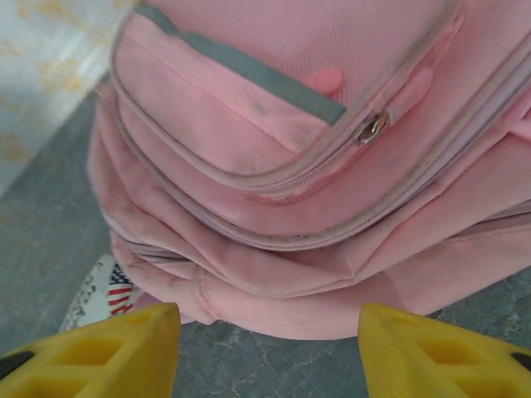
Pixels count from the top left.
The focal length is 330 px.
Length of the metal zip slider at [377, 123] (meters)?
0.017 m.
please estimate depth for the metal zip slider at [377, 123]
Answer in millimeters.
136 mm.
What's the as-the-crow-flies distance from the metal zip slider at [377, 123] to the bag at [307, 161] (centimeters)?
3.3 cm.
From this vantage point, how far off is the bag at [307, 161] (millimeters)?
137 mm.
